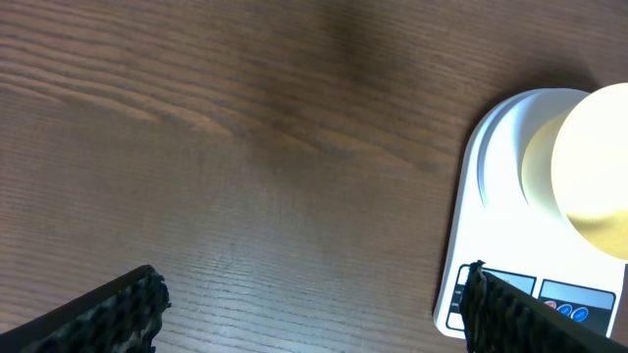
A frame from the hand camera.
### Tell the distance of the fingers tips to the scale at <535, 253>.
24.5 cm.

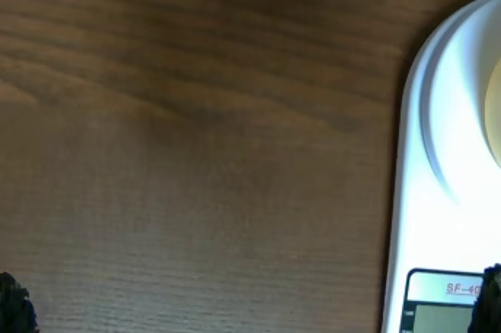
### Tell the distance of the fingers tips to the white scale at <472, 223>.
19.3 cm.

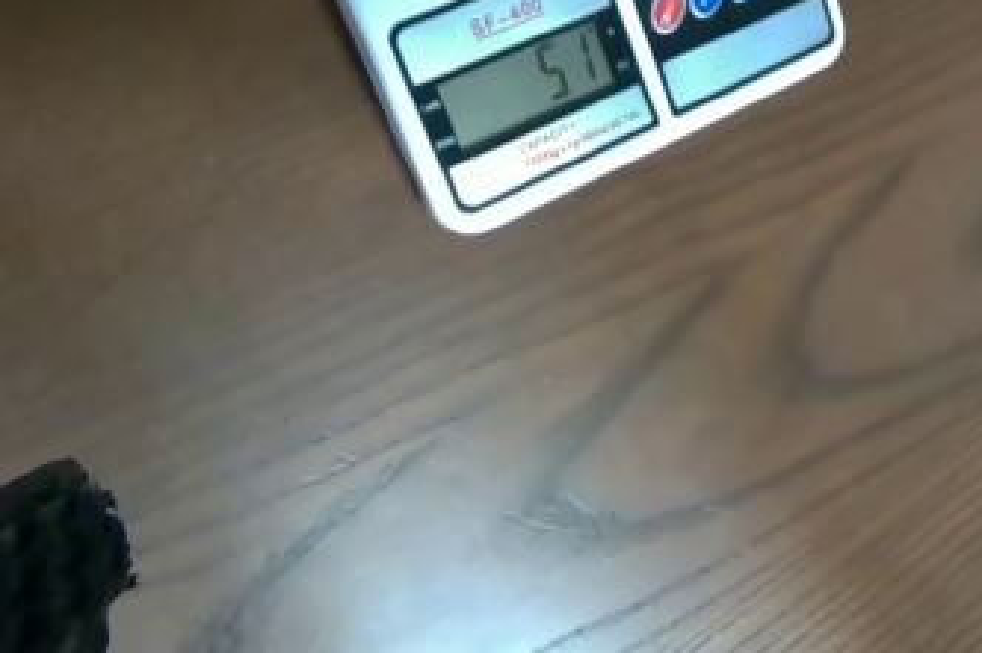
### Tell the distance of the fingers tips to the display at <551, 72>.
19.3 cm.

